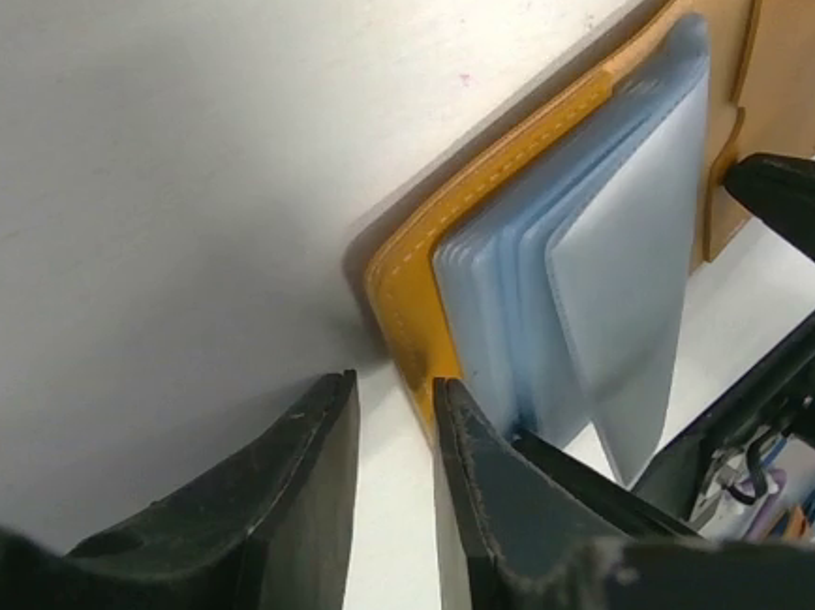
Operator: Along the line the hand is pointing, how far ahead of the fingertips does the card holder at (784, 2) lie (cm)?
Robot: 7.7
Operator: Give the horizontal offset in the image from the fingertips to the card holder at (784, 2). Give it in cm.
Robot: right: 8.1
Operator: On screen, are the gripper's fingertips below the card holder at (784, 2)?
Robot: yes
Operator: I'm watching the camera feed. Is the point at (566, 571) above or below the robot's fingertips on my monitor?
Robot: below
